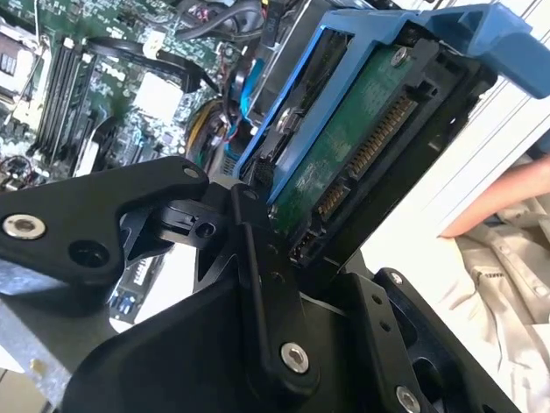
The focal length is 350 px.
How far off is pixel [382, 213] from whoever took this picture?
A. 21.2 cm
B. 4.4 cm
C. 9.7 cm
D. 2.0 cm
C. 9.7 cm
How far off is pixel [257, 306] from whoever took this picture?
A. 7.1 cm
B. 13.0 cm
A. 7.1 cm
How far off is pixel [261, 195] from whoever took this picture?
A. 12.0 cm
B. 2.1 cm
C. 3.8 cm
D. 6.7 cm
A. 12.0 cm
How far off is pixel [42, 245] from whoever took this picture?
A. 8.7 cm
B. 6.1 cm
B. 6.1 cm
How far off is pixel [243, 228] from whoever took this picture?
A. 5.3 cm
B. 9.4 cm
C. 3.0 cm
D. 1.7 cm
B. 9.4 cm
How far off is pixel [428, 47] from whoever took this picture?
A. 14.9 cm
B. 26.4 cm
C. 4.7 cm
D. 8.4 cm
D. 8.4 cm
